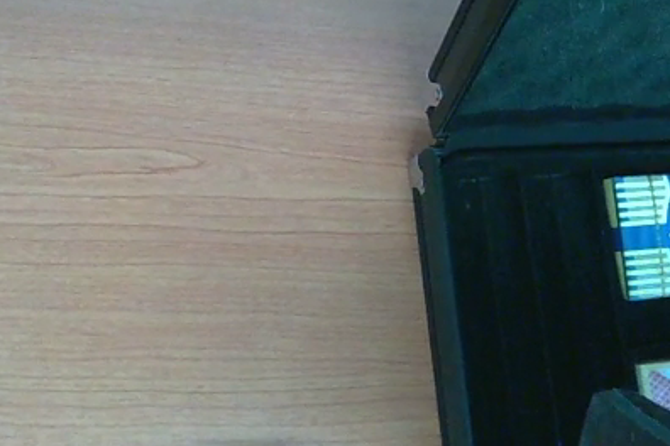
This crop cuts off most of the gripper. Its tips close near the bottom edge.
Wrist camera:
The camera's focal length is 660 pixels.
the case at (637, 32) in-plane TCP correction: Right: 15.8 centimetres; up: 1.4 centimetres.
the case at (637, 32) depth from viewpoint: 29.0 centimetres.
